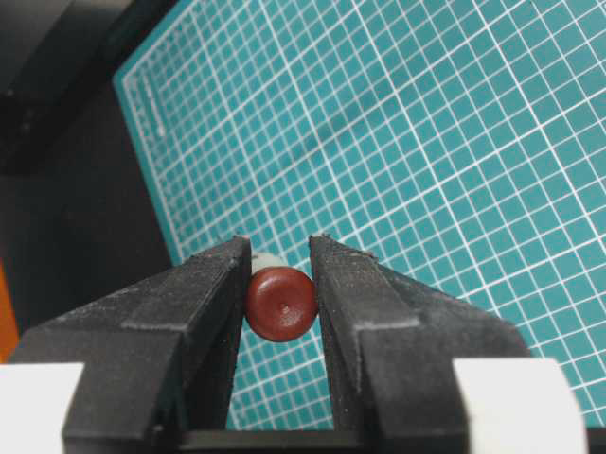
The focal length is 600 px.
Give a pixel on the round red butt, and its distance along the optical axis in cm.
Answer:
[281,303], 14.4 cm

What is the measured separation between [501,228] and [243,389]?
18.1 centimetres

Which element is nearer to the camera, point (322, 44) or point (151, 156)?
point (322, 44)

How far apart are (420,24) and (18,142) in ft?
1.173

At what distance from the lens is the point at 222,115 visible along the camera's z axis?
1.181ft

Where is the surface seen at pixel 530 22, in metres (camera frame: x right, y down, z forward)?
(0.097, -0.082, 0.244)

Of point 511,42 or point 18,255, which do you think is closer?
point 511,42

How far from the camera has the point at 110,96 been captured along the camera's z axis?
1.429 feet

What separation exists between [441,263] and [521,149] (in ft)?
0.197

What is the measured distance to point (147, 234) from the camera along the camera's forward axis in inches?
16.14

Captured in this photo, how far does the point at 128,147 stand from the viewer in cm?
42.3

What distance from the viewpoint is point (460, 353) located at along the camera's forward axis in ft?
0.238

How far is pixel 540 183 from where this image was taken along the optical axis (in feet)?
0.797

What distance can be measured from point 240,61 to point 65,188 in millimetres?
206

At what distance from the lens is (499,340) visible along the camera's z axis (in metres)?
0.074

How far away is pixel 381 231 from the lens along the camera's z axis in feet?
0.954

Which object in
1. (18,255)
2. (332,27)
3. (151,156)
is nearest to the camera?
(332,27)

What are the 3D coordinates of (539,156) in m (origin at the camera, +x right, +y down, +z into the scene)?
(0.100, -0.027, 0.243)
